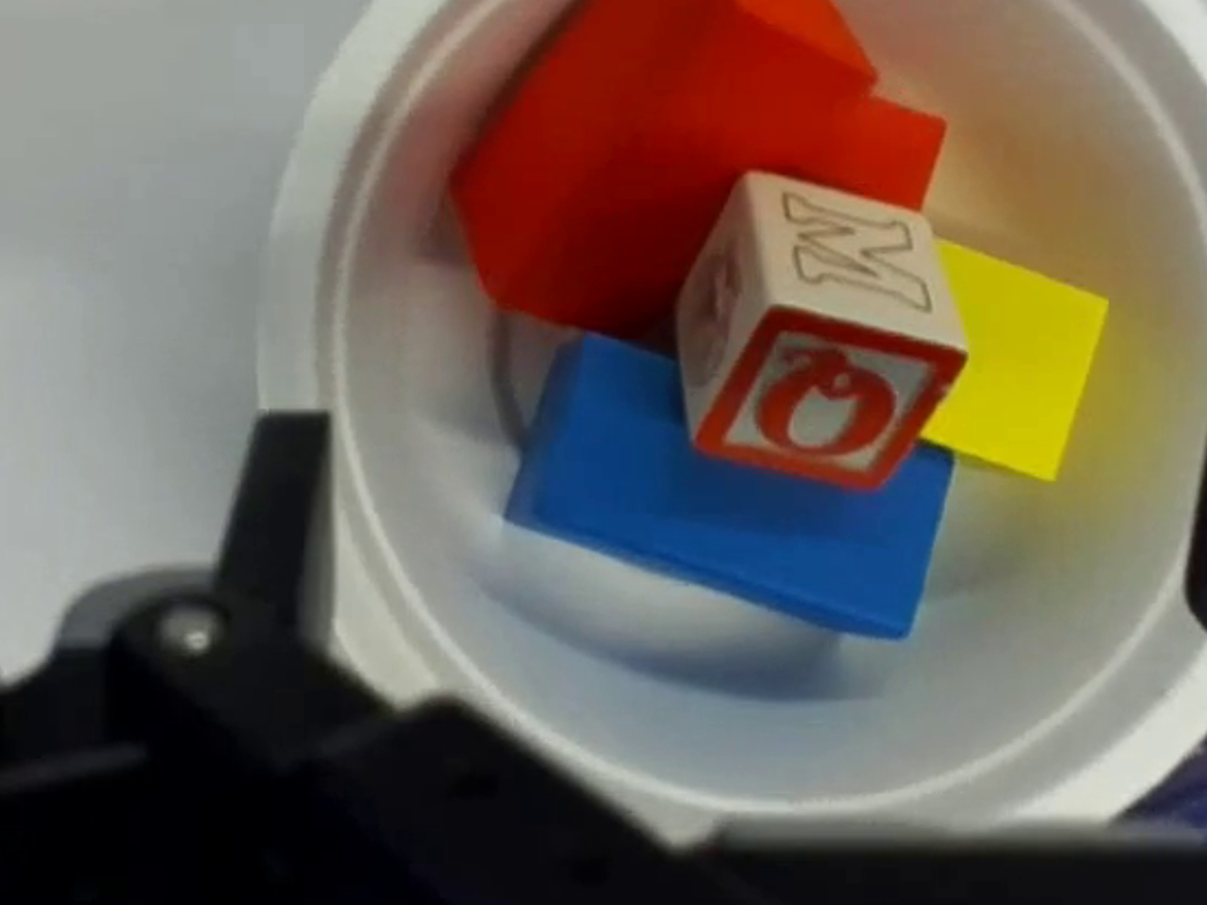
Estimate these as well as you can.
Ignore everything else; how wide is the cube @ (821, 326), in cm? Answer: ~4.4 cm
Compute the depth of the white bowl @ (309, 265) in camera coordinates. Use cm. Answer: ~21.4 cm
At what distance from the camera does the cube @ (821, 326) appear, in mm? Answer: ~214 mm
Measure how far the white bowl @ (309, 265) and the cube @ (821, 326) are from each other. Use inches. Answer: ~2.7 in
